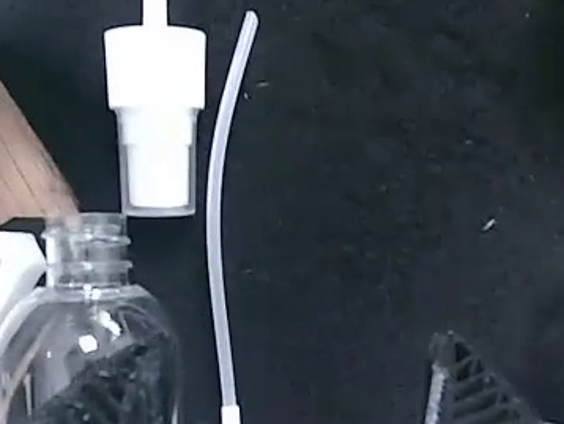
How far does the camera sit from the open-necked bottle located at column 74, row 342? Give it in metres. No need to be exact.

Somewhere near 0.16 metres.

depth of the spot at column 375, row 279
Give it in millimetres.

It's roughly 183 millimetres from the lens.

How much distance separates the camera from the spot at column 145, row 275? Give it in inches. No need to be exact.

Its depth is about 7 inches.

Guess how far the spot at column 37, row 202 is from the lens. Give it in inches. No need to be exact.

About 7 inches from the camera.

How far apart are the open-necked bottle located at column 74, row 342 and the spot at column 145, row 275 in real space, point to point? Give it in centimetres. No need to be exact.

About 3 centimetres.

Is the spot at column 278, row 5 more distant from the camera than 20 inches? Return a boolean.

False

